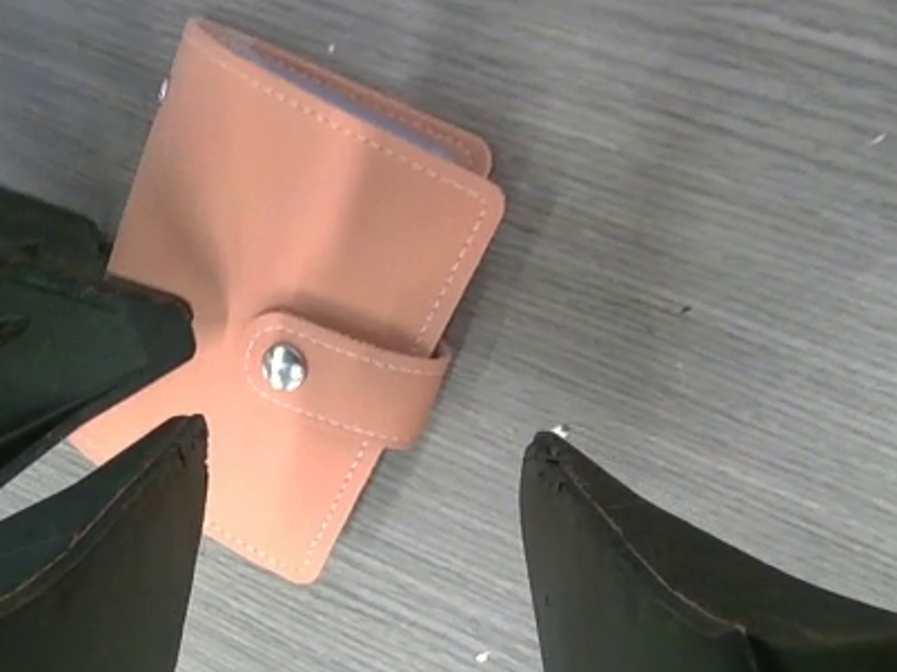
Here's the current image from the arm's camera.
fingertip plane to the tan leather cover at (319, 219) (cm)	4.8
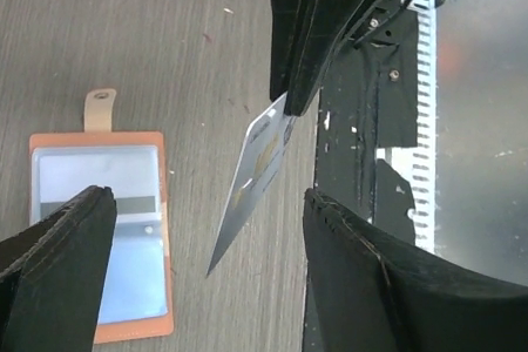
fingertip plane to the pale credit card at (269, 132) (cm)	1.7
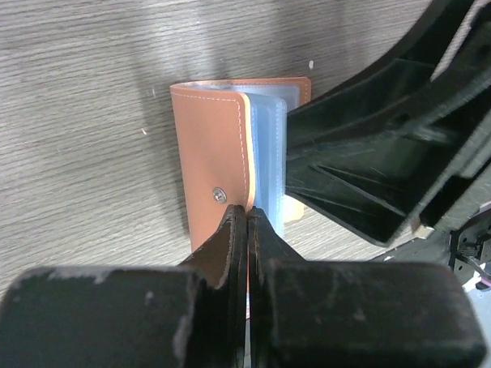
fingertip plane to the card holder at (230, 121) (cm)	2.1
